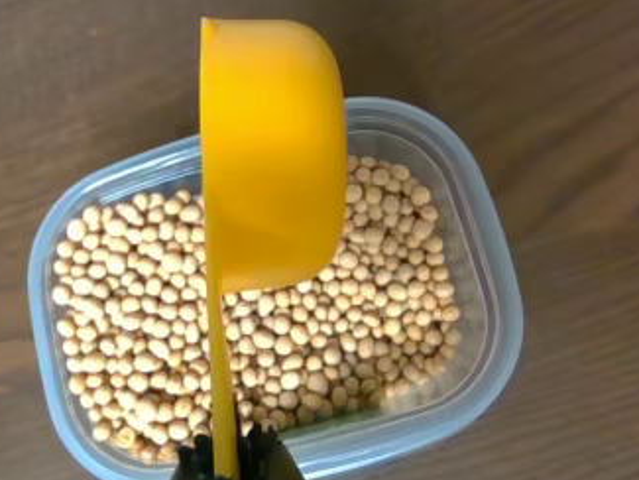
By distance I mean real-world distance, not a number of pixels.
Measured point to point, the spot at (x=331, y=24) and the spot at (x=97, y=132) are 125 mm apart.
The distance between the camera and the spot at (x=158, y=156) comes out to 222 mm.
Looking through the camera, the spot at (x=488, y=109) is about 302 mm away.
